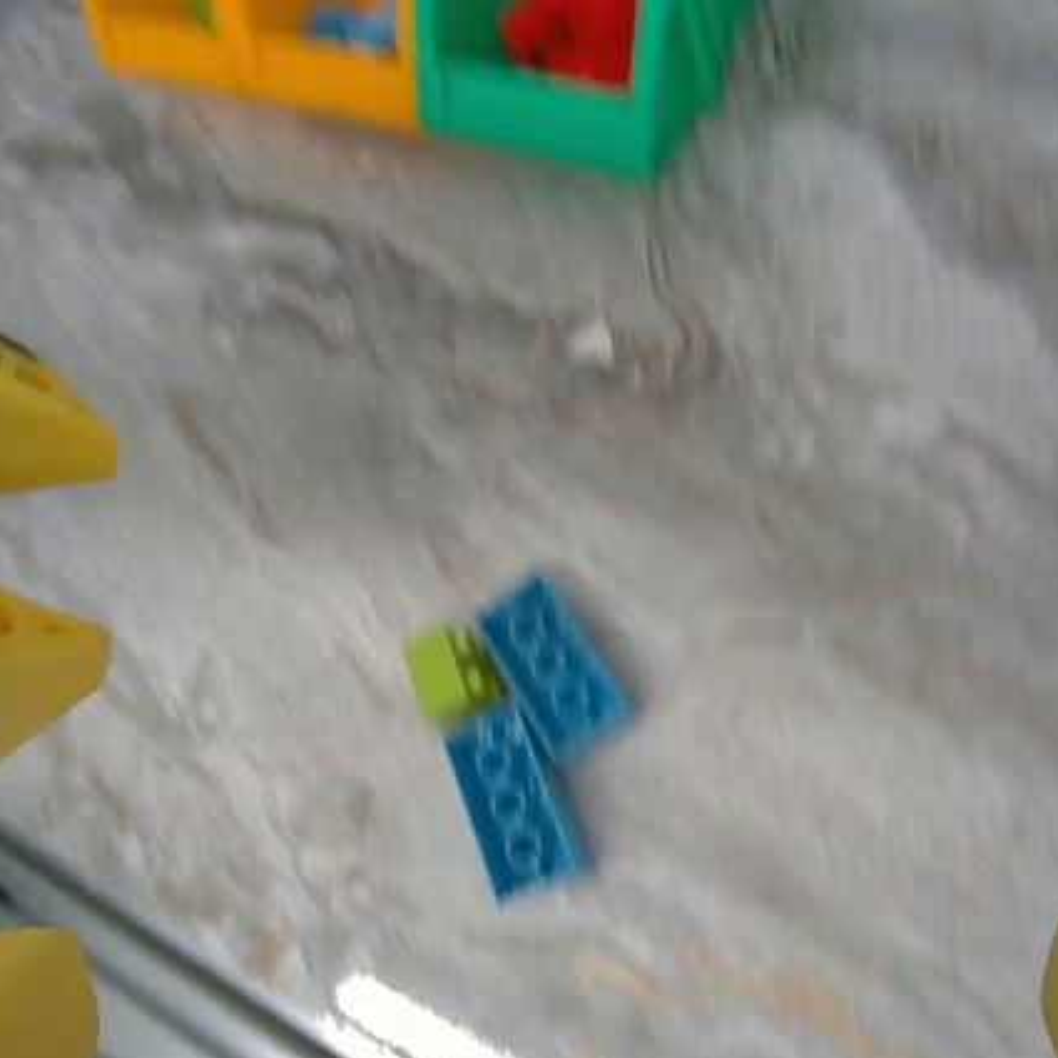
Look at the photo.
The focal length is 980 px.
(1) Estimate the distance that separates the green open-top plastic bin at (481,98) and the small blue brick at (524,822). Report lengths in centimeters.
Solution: 30.5 cm
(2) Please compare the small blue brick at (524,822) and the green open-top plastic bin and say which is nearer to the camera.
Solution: the small blue brick
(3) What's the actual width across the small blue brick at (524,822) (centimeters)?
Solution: 3.5 cm
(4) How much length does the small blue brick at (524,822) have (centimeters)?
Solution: 6.3 cm
